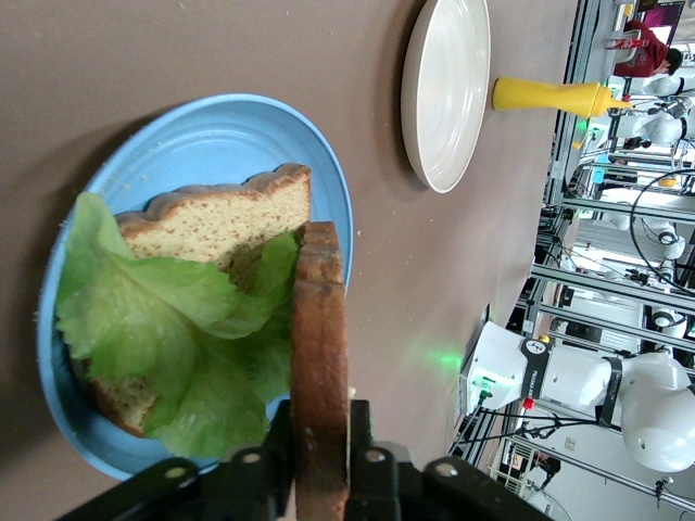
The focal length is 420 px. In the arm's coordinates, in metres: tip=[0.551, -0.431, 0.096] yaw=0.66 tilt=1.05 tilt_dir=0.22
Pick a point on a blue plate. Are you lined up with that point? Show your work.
Blue plate: at (218, 135)
Going straight down, the gripper lands at: (265, 395)
Offset right in the image ≈ 0.060 m (as if seen from straight overhead; perspective puts the point's pixel left of the landing spot)
Offset up in the image ≈ 0.094 m
Image right, in the arm's axes = (cos(yaw), sin(yaw)) = (cos(0.66), sin(0.66)) = (0.790, 0.613)
Image up, in the arm's axes = (-sin(yaw), cos(yaw)) = (-0.613, 0.790)
Move = offset right * image right + offset up * image up = 0.060 * (0.790, 0.613) + 0.094 * (-0.613, 0.790) = (-0.010, 0.111) m
New position = tip + move = (0.551, -0.431) + (-0.010, 0.111) = (0.541, -0.320) m
Length of the move = sqrt((-0.010)^2 + 0.111^2) = 0.111 m
Lined up (within 0.02 m)? 0.111 >= 0.02, so no
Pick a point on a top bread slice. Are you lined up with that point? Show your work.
Top bread slice: at (320, 359)
Going straight down, the gripper lands at: (265, 395)
Offset right in the image ≈ -0.010 m (as if seen from straight overhead; perspective puts the point's pixel right of the landing spot)
Offset up in the image ≈ 0.044 m
Image right, in the arm's axes = (cos(yaw), sin(yaw)) = (cos(0.66), sin(0.66)) = (0.790, 0.613)
Image up, in the arm's axes = (-sin(yaw), cos(yaw)) = (-0.613, 0.790)
Move = offset right * image right + offset up * image up = -0.010 * (0.790, 0.613) + 0.044 * (-0.613, 0.790) = (-0.035, 0.029) m
New position = tip + move = (0.551, -0.431) + (-0.035, 0.029) = (0.516, -0.402) m
Length of the move = sqrt((-0.035)^2 + 0.029^2) = 0.045 m
Lined up (within 0.02 m)? 0.045 >= 0.02, so no
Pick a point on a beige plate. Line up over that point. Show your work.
Beige plate: at (447, 91)
Going straight down, the gripper lands at: (265, 395)
Offset right in the image ≈ 0.380 m
Offset up in the image ≈ 0.090 m
Image right, in the arm's axes = (cos(yaw), sin(yaw)) = (cos(0.66), sin(0.66)) = (0.790, 0.613)
Image up, in the arm's axes = (-sin(yaw), cos(yaw)) = (-0.613, 0.790)
Move = offset right * image right + offset up * image up = 0.380 * (0.790, 0.613) + 0.090 * (-0.613, 0.790) = (0.245, 0.304) m
New position = tip + move = (0.551, -0.431) + (0.245, 0.304) = (0.796, -0.127) m
Length of the move = sqrt(0.245^2 + 0.304^2) = 0.390 m
Lined up already (within 0.02 m)? 0.390 >= 0.02, so no
